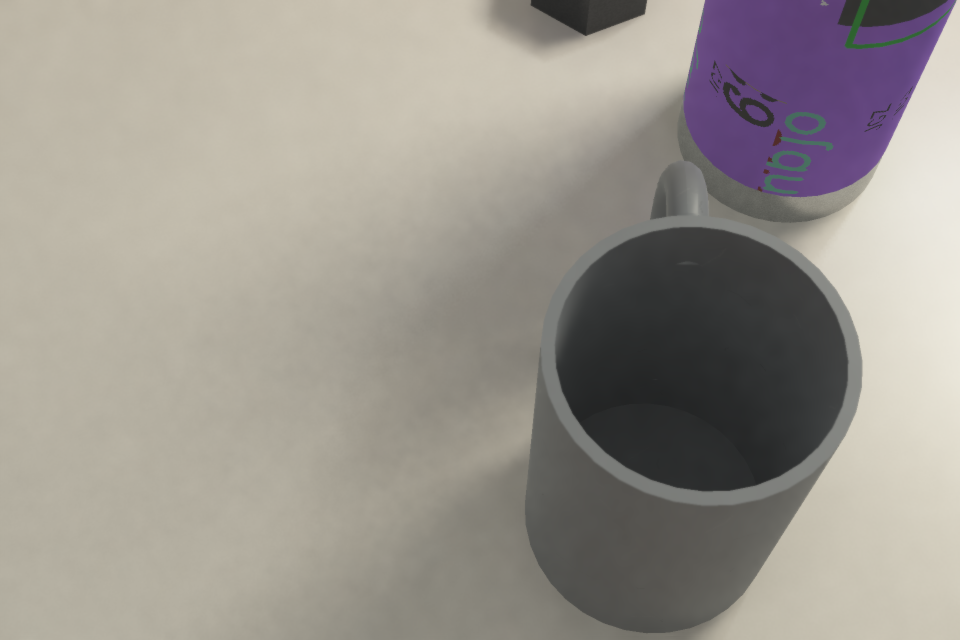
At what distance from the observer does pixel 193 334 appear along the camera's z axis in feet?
1.34

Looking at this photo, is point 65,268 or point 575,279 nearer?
point 575,279

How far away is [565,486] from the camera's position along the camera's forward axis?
12.16 inches

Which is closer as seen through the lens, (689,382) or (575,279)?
(575,279)

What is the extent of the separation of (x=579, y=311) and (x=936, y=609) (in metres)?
0.14

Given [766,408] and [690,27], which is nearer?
[766,408]

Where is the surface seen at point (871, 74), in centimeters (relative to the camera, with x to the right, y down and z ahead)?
(10.2, -6.4, 36.1)

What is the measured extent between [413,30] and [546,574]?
191mm

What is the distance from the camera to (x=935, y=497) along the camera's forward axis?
1.269ft

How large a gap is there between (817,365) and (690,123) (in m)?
0.13

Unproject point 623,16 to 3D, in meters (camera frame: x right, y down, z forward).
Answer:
(0.048, -0.101, 0.459)

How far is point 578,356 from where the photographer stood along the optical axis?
0.34m

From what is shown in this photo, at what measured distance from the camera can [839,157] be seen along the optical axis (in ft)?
1.30

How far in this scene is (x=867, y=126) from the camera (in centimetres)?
38.5

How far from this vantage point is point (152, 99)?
44.7 centimetres

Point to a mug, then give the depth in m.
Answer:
(683, 405), 0.391 m

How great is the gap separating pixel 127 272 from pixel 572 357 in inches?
6.01

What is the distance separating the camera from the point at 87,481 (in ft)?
1.27
